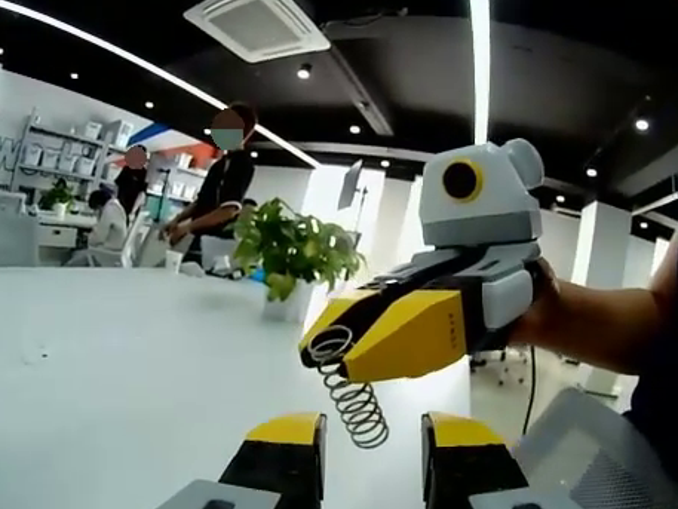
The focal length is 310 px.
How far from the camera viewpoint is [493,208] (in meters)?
0.169

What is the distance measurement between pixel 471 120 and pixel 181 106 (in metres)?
4.543

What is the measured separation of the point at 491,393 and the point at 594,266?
9.743ft

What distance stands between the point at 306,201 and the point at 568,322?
607.2 cm

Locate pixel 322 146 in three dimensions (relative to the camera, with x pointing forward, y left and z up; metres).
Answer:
(5.560, 0.336, 1.990)

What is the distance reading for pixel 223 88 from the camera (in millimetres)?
4060

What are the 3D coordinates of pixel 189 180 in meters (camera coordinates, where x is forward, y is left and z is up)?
(4.948, 2.640, 1.292)

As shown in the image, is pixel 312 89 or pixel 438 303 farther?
pixel 312 89

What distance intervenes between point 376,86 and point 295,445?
399.6 centimetres

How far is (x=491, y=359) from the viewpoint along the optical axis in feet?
10.929

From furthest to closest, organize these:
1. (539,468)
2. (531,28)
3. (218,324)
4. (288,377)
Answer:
1. (531,28)
2. (218,324)
3. (288,377)
4. (539,468)

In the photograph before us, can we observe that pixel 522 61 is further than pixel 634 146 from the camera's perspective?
No

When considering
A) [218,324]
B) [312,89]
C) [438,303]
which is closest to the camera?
[438,303]

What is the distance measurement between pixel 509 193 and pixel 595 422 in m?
0.233

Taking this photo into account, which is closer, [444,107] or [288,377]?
[288,377]

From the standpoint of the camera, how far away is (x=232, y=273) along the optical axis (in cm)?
131.8

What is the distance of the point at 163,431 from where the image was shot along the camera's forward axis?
283mm

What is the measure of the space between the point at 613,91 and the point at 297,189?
5552 mm

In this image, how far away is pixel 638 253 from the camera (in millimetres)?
3347

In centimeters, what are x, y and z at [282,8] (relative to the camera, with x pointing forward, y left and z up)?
(163.0, 44.8, 166.6)

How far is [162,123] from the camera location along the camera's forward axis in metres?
4.299

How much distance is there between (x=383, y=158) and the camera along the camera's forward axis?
572.5 cm

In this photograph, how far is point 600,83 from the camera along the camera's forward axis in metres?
1.800
